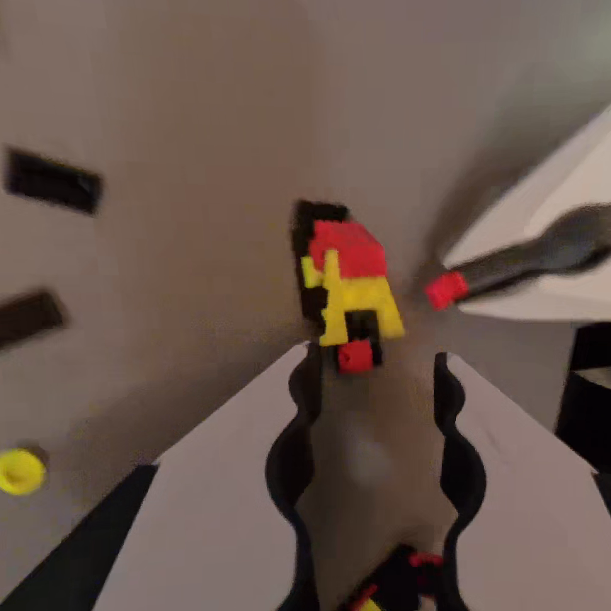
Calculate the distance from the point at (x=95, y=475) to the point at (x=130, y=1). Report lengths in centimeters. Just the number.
10.3

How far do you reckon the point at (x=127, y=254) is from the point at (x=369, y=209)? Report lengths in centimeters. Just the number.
7.9

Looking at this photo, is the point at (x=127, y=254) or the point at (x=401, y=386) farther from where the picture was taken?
point at (x=401, y=386)

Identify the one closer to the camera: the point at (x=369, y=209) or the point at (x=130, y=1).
point at (x=130, y=1)

